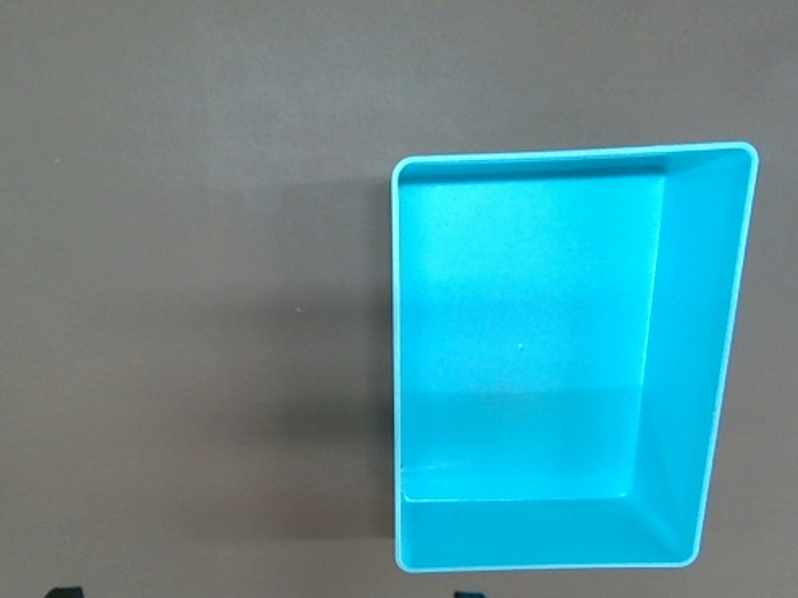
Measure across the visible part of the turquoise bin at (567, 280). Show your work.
Actual span ≈ 25.3 cm
Edges: (395, 359), (728, 355)
Span in the image = sqrt((728 - 395)^2 + (359 - 355)^2) = 333 px
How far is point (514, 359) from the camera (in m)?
0.556
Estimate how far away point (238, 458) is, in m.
0.596
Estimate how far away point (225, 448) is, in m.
0.594
